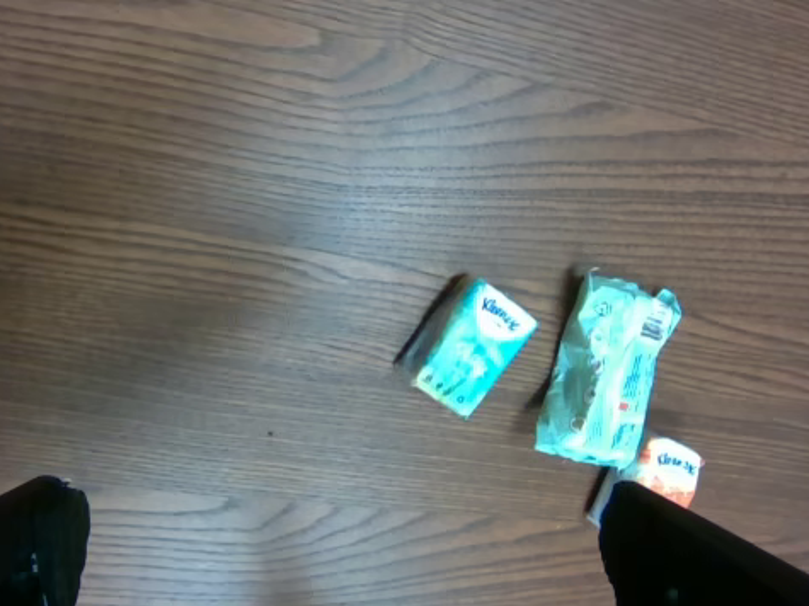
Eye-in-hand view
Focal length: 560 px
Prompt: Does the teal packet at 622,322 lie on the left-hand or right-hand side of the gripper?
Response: right

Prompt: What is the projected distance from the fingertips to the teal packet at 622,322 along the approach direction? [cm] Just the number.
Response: 23.3

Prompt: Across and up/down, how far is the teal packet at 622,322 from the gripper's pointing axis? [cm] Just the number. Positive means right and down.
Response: [17.6, 8.7]

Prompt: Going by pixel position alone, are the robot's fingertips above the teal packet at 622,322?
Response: no

